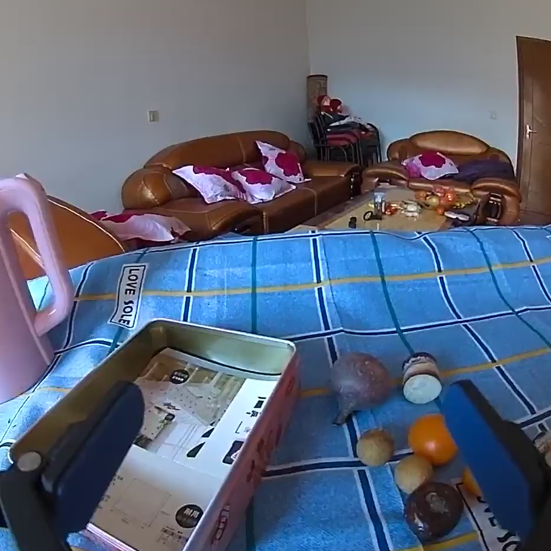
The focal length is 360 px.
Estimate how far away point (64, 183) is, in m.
1.942
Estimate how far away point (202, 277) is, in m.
0.430
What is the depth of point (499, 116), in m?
3.269
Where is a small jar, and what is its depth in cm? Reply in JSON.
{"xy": [422, 376], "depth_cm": 26.5}
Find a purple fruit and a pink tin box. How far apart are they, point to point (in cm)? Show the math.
Purple fruit: at (360, 381), depth ≈ 25.4 cm
Pink tin box: at (169, 515), depth ≈ 18.8 cm
Gap in the image plane ≈ 15.0 cm
Depth gap = 25.4 - 18.8 = 6.6 cm
Distance = √(gap in the image plane² + depth gap²) = √(15.0² + 6.6²) = 16.4 cm
